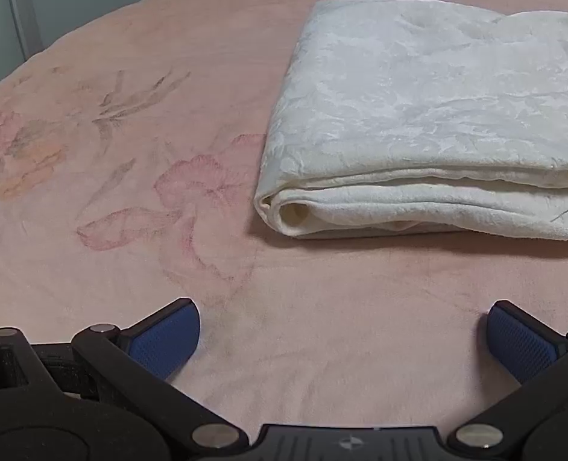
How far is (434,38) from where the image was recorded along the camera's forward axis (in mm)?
239

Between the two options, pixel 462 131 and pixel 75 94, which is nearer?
pixel 462 131

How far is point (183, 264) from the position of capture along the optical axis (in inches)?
6.74

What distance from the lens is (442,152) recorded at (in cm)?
14.5

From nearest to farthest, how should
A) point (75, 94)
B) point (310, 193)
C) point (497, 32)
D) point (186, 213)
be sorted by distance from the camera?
point (310, 193) → point (186, 213) → point (497, 32) → point (75, 94)

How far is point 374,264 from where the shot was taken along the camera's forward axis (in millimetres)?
160

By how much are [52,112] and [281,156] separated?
0.208 m

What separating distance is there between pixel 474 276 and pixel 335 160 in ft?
0.212

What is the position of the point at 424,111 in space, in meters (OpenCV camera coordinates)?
(0.061, -0.052, 0.185)

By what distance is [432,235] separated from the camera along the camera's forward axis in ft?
0.541

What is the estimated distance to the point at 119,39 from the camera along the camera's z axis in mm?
377

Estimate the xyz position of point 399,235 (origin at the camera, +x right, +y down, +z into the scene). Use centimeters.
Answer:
(4.4, 0.2, 16.7)

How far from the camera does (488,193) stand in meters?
0.146

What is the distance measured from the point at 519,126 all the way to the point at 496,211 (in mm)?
48

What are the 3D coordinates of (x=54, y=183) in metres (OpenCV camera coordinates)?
(-0.125, -0.023, 0.219)

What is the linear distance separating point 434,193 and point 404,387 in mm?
66

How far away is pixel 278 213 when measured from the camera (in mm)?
163

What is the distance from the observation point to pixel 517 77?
0.199m

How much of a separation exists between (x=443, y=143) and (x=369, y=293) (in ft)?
0.194

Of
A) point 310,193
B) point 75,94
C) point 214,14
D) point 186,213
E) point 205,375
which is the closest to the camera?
point 205,375

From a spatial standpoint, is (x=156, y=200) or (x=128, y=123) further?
(x=128, y=123)

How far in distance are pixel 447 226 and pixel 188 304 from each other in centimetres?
9.7

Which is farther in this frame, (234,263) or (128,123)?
(128,123)
